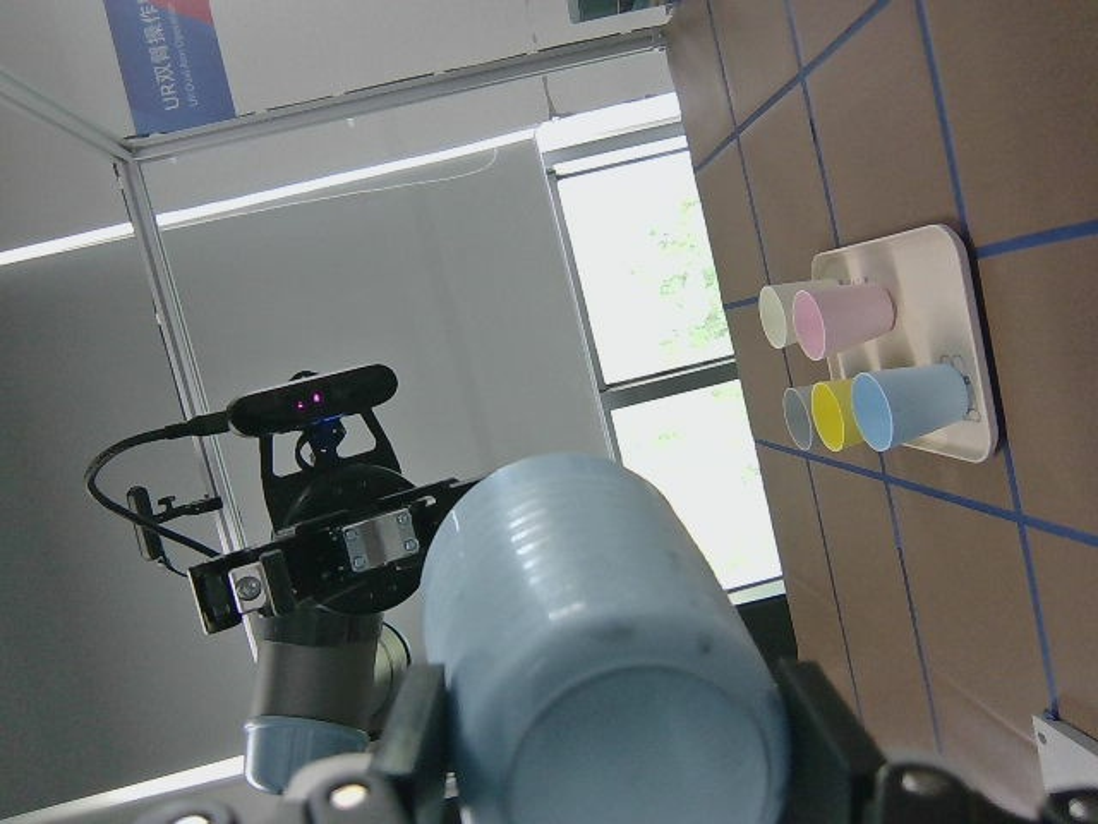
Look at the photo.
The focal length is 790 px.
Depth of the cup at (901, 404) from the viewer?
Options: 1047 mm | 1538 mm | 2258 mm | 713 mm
713 mm
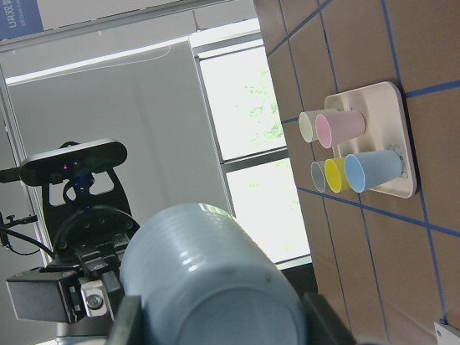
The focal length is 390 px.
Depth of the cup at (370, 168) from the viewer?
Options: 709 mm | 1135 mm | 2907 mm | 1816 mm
709 mm
